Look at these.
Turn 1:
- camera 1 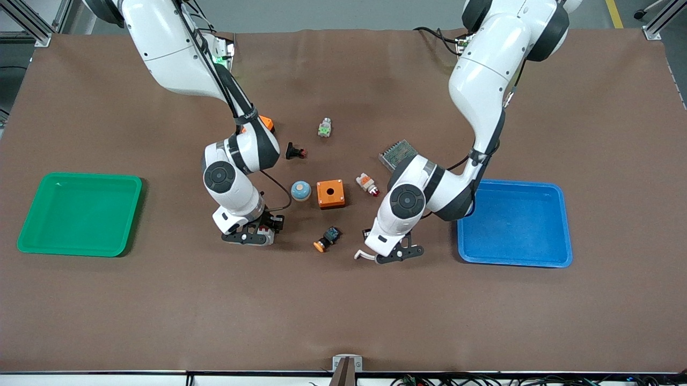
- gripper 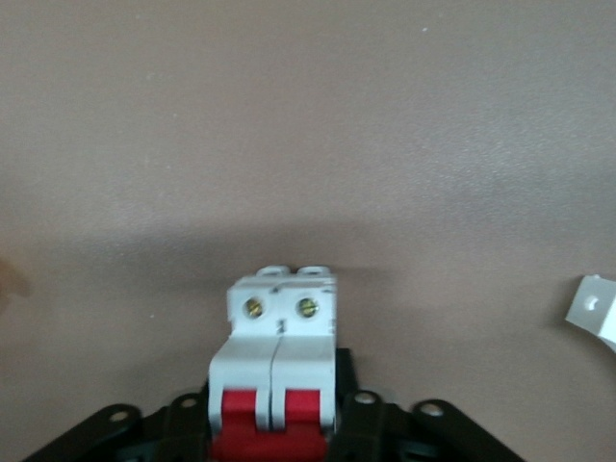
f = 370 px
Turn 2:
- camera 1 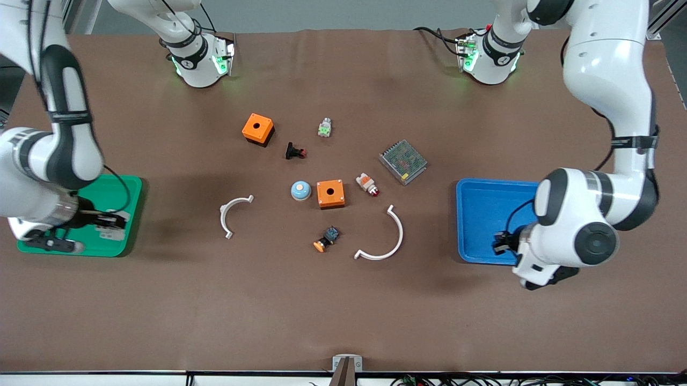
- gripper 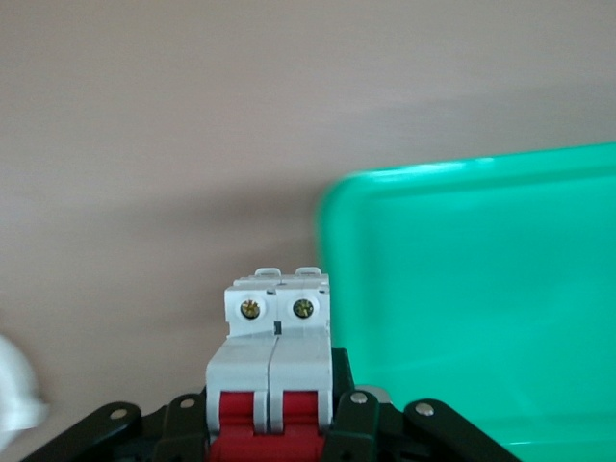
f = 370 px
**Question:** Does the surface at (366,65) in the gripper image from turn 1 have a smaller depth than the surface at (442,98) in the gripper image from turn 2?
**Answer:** Yes.

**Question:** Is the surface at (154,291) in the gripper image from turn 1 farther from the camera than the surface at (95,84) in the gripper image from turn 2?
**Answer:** No.

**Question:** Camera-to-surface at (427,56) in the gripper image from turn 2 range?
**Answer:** 26.1cm.

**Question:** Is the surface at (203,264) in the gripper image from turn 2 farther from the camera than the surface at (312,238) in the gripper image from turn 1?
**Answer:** Yes.

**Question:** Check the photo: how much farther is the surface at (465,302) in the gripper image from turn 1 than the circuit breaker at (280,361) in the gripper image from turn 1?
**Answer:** 4.9cm.

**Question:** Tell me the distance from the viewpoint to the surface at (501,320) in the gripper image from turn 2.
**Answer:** 29.3cm.

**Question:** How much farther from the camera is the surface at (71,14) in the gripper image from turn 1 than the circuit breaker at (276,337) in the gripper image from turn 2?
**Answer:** 4.1cm.

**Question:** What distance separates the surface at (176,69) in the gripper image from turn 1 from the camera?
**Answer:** 16.5cm.

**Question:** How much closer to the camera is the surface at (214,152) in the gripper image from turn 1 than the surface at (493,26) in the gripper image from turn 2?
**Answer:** 9.0cm.

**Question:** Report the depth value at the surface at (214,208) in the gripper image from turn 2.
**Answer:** 28.8cm.

